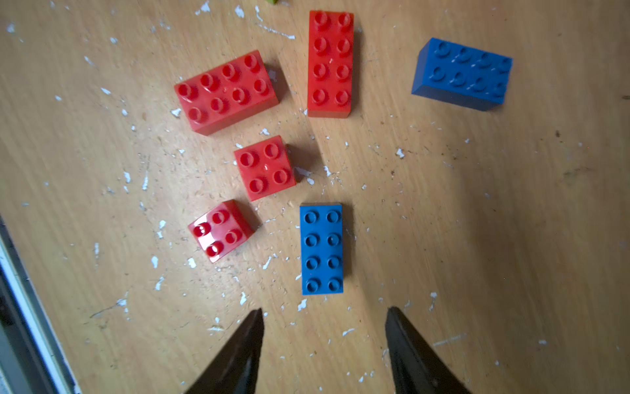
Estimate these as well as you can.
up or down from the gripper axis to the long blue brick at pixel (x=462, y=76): up
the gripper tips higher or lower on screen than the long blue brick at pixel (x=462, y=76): lower
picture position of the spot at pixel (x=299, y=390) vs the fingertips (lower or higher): lower
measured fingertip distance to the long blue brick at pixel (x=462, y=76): 17 centimetres
